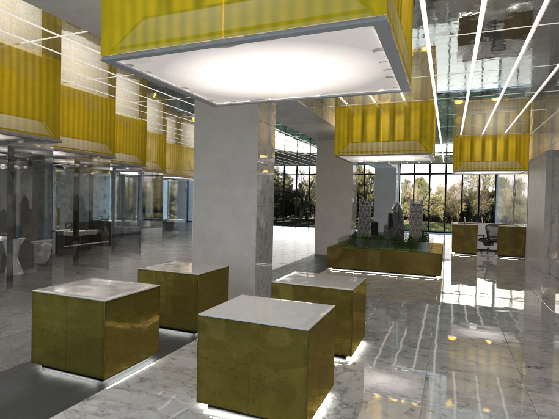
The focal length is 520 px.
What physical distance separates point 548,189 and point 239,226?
14.7 meters

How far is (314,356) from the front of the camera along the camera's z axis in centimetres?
613

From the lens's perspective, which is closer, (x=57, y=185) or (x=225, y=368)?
(x=225, y=368)

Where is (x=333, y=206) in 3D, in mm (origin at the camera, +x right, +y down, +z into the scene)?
(2395, -131, 25811)

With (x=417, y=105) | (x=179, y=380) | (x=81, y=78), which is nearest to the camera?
(x=179, y=380)

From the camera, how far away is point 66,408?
226 inches

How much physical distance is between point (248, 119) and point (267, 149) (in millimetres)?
1024

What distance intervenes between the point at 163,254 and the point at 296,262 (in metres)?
5.71

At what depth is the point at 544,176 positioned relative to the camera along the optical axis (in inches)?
906

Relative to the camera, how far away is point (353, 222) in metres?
26.1

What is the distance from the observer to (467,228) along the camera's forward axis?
28954 mm

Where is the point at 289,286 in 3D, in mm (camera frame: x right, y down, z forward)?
(133, 1266, 8965)

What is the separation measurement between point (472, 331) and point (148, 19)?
29.9 ft

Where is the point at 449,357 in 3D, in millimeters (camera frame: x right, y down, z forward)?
(2664, 2421, 9555)

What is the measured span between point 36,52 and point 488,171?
925 inches

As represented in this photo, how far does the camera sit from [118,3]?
5740 millimetres

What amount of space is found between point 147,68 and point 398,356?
6209mm

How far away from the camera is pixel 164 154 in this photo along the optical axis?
27210mm

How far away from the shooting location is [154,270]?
9.65 meters

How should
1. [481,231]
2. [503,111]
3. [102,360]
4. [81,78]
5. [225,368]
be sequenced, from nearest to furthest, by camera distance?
[225,368] < [102,360] < [81,78] < [503,111] < [481,231]

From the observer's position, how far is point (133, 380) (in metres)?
6.92

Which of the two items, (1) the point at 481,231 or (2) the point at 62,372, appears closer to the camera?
(2) the point at 62,372

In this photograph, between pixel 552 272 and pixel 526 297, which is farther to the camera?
pixel 552 272
